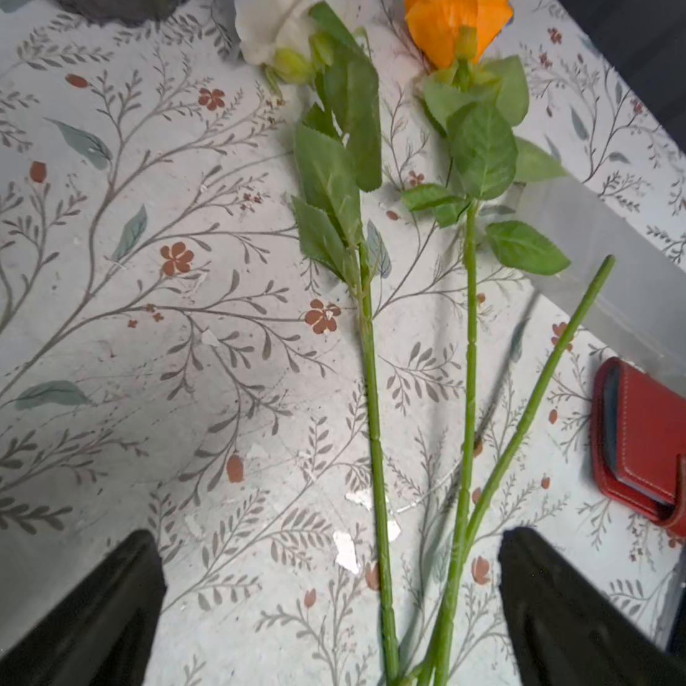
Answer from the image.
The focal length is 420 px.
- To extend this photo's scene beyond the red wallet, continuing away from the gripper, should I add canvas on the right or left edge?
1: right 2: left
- 1
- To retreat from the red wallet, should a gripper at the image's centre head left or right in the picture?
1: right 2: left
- 2
